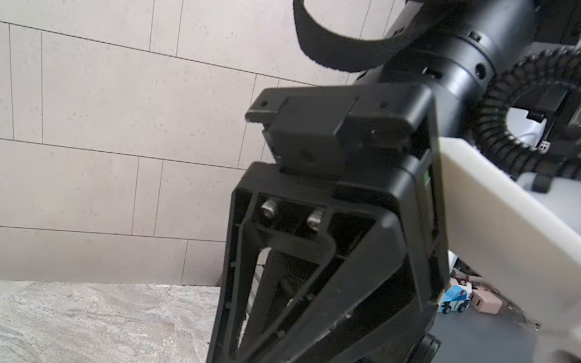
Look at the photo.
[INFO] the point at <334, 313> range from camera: 12.5 cm.
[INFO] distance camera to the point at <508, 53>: 18.8 cm.
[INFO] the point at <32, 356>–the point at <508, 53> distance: 44.5 cm.
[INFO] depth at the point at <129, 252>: 57.7 cm.
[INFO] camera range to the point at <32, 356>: 33.2 cm.
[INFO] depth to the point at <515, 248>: 12.7 cm.
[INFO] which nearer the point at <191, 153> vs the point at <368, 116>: The point at <368, 116>.
